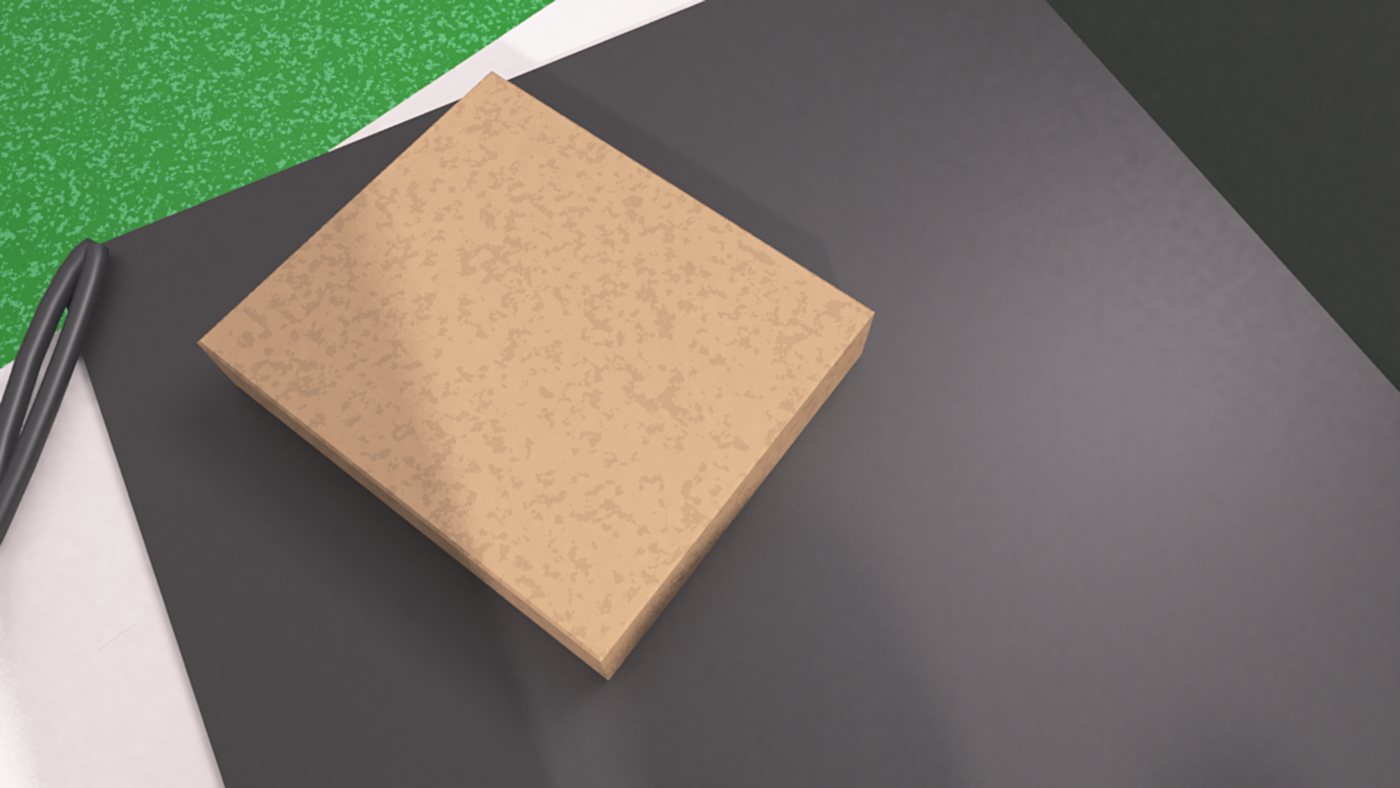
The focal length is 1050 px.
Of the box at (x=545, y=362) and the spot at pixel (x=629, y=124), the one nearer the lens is the box at (x=545, y=362).
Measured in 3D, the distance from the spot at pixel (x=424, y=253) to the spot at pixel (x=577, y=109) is 8.3 centimeters.
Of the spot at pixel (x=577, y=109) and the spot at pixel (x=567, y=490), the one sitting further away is the spot at pixel (x=577, y=109).
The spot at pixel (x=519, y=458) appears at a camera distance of 25.7 centimeters.
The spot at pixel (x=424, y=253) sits 28.2 centimeters from the camera.
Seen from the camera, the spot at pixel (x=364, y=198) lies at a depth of 28.9 centimeters.
